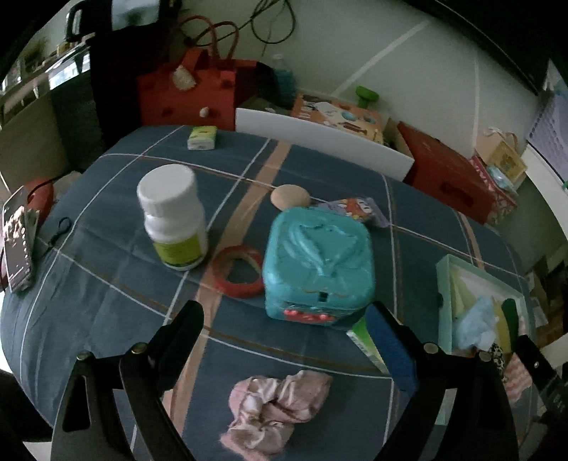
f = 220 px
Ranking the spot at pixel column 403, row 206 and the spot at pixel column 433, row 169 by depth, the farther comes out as the spot at pixel column 433, row 169.
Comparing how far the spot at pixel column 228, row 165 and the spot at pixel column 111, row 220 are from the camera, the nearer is the spot at pixel column 111, row 220.
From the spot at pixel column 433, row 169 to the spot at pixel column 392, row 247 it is 0.340 metres.
